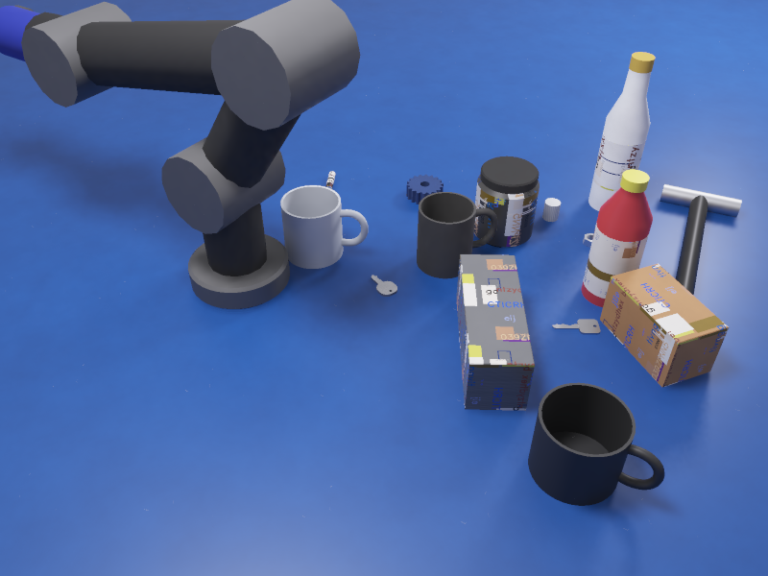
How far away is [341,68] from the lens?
0.704m

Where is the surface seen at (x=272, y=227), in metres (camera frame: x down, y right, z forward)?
(-0.089, -0.163, 1.061)

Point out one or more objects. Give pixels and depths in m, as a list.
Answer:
- bottle (623, 132): 1.003 m
- mug (448, 237): 0.927 m

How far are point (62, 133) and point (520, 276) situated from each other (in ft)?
2.773

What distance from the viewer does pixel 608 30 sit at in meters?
1.655

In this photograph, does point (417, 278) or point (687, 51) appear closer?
point (417, 278)

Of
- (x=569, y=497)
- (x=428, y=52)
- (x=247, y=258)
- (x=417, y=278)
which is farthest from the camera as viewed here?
(x=428, y=52)

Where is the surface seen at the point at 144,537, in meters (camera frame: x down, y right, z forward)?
(0.233, -0.224, 0.679)

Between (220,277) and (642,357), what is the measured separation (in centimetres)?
52.0

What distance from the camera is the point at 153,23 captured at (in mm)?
802

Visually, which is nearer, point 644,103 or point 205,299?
point 205,299

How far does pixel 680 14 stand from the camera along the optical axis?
173.1 centimetres

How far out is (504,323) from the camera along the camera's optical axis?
79.8 cm

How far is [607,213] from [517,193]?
0.140 m

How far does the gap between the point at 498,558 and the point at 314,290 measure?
1.396 feet

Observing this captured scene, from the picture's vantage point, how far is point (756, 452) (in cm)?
75.4

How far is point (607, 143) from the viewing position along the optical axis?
40.57 inches

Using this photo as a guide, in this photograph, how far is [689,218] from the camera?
1044 millimetres
